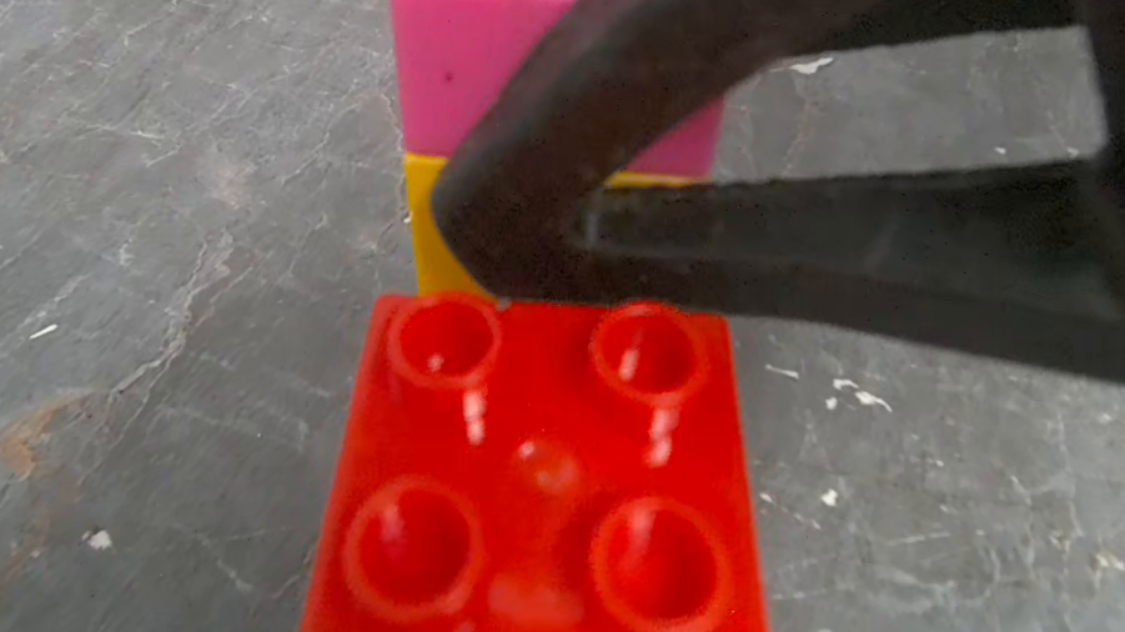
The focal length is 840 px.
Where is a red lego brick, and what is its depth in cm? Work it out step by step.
Position in the image: (546, 585)
Edges: (316, 567), (763, 590)
Apparent size = √((763 − 316)² + (590 − 567)²) = 448 px
Physical size ≈ 3.2 cm
Distance = focal length × physical size ÷ apparent size = 840 × 3.2 ÷ 448 = 6.0 cm
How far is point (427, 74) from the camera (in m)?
0.080
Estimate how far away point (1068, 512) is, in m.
0.168
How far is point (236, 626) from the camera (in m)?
0.147
